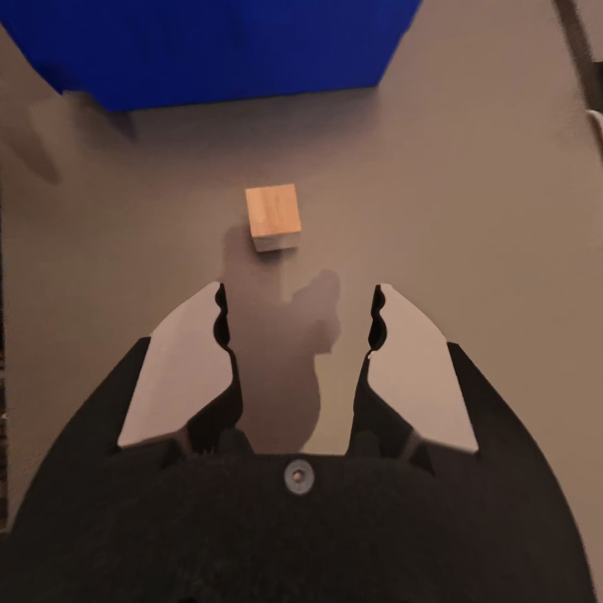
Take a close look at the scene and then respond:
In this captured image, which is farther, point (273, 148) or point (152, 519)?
point (273, 148)

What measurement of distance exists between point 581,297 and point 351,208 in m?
0.238

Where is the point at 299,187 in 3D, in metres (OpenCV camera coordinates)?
(-0.002, -0.108, 0.240)

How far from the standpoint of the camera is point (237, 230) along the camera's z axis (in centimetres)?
23.1

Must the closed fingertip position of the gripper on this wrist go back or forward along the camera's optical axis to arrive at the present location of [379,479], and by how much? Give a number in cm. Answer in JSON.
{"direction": "back", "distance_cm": 9.5}

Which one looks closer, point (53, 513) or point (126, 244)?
point (53, 513)

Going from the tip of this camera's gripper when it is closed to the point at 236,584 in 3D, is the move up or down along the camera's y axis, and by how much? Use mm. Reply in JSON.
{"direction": "down", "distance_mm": 51}

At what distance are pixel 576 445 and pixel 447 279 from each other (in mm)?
187

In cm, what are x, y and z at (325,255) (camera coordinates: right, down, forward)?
(2.2, -4.3, 23.4)

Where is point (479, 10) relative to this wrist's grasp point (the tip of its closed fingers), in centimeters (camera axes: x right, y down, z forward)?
(19.4, -30.8, 13.2)

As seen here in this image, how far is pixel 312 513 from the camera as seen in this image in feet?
0.145

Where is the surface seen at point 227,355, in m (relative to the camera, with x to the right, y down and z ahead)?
(-0.023, 0.017, 0.081)

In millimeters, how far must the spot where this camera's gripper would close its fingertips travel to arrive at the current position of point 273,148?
172

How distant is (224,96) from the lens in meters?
0.238

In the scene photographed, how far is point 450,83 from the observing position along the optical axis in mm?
263

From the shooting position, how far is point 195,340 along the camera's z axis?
8.6 centimetres

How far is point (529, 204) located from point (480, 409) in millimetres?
289

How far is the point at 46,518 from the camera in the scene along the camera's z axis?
4.6 cm

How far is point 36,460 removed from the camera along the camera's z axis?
0.199 m

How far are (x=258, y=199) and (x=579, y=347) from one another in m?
0.323

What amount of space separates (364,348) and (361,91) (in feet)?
0.841

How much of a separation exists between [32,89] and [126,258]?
18.4 cm

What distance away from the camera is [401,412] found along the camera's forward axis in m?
0.065

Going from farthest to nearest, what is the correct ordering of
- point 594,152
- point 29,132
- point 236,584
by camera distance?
point 594,152, point 29,132, point 236,584

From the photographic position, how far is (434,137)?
255 mm

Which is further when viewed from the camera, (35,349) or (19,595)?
(35,349)

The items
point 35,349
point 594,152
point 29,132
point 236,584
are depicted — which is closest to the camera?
point 236,584
